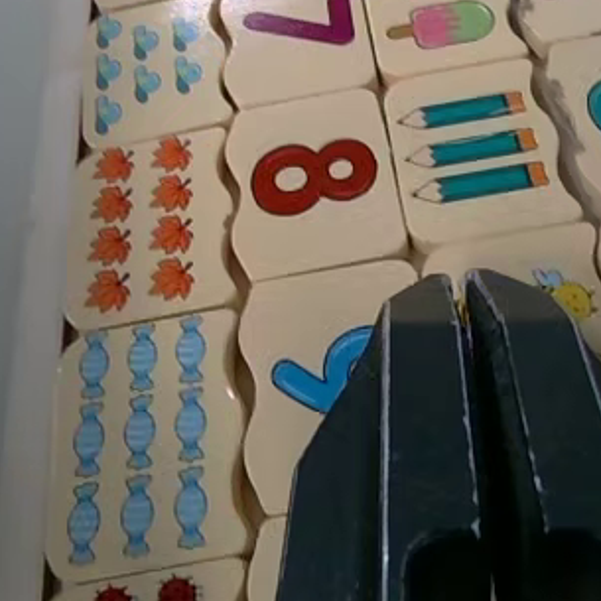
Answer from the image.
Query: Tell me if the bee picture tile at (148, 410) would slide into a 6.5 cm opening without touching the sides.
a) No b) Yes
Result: b
